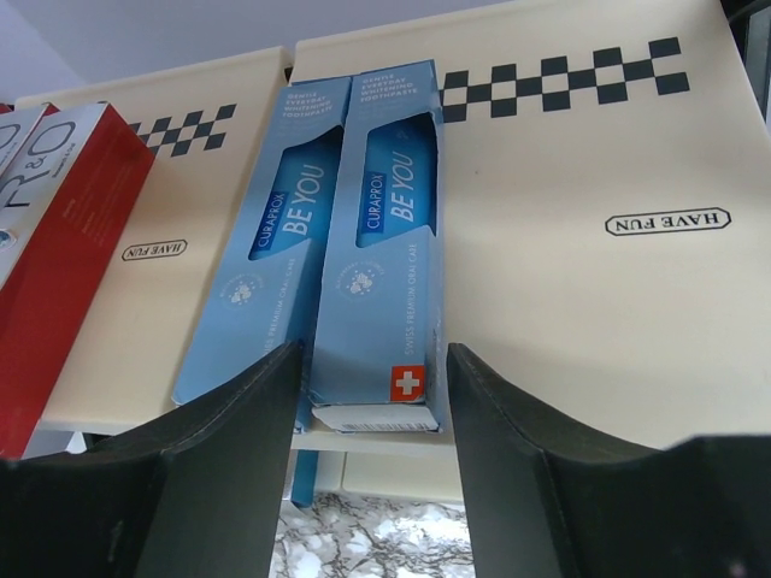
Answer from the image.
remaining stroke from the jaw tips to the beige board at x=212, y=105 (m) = 0.198
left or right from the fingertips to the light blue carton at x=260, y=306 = left
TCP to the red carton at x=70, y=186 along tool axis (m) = 0.105
